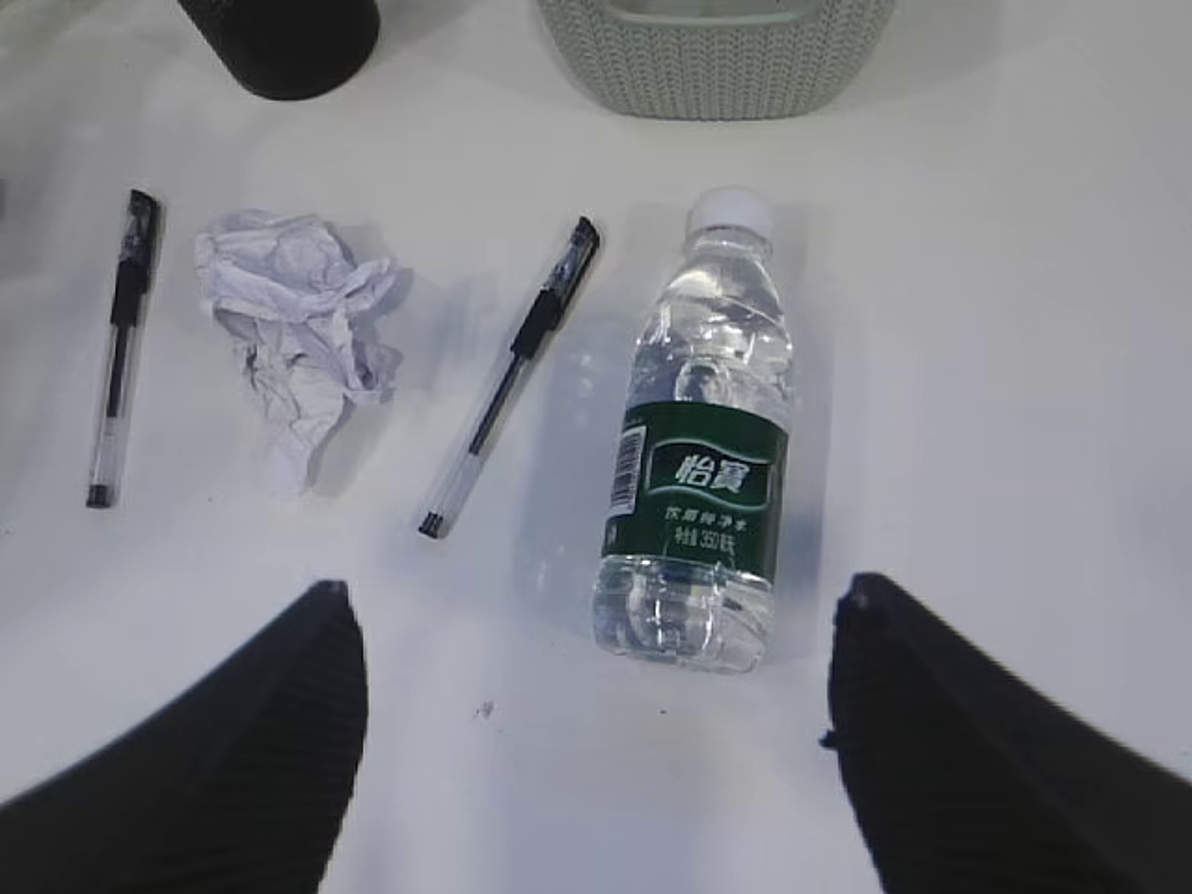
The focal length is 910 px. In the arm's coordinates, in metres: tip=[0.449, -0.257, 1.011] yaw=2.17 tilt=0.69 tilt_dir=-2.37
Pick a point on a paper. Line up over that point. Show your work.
Paper: at (297, 328)
Spot straight below the gripper: (662, 628)
Gap right in the image ≈ -0.137 m
Gap up in the image ≈ 0.115 m
Image right, in the arm's axes = (cos(yaw), sin(yaw)) = (cos(2.17), sin(2.17)) = (-0.564, 0.826)
Image up, in the arm's axes = (-sin(yaw), cos(yaw)) = (-0.826, -0.564)
Move = gap right × image right + gap up × image up = -0.137 × (-0.564, 0.826) + 0.115 × (-0.826, -0.564) = (-0.018, -0.178) m
New position = tip + move = (0.449, -0.257) + (-0.018, -0.178) = (0.431, -0.435) m
Length of the move = √((-0.018)² + (-0.178)²) = 0.179 m
Lined up before the move (within 0.02 m)? 0.179 ≥ 0.02, so no
